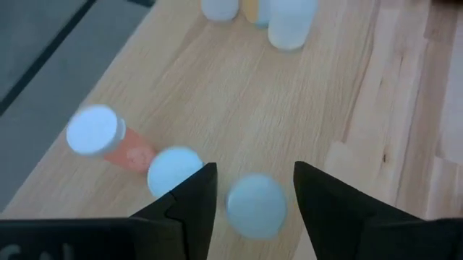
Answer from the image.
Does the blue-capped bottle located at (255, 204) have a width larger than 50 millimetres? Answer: Nope
